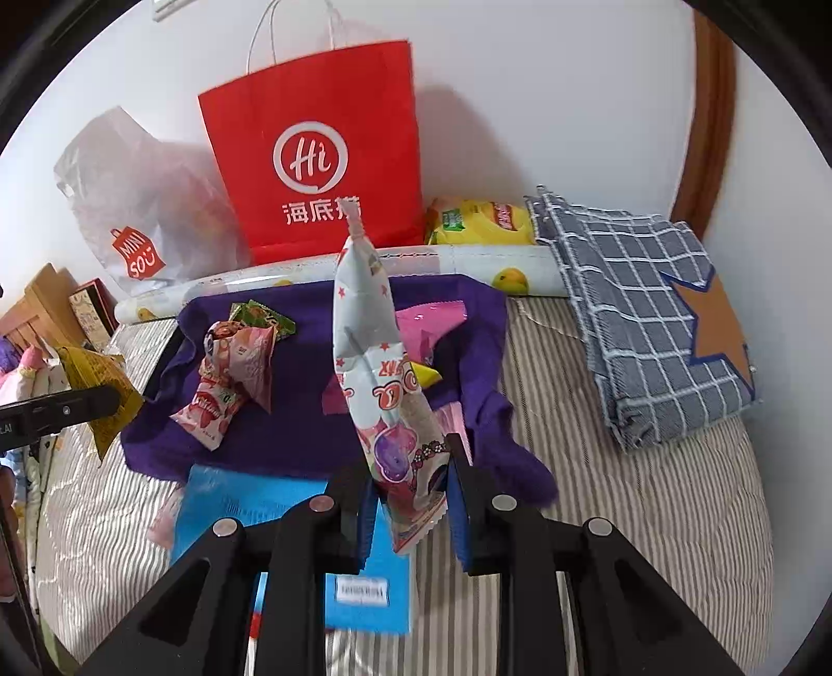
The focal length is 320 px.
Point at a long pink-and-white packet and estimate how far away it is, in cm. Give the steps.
Location: (379, 375)
Opposite edges: (340, 386), (410, 362)
Size in pixels = √((410 − 340)² + (386 − 362)²) = 74 px
True size ≈ 2.2 cm
Depth = focal length × true size / size in pixels = 320 × 2.2 / 74 = 9.5 cm
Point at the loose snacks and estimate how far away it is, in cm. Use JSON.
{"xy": [234, 364], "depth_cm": 22.1}
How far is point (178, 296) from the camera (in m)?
0.334
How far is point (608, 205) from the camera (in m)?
0.401
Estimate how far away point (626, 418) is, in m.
0.208
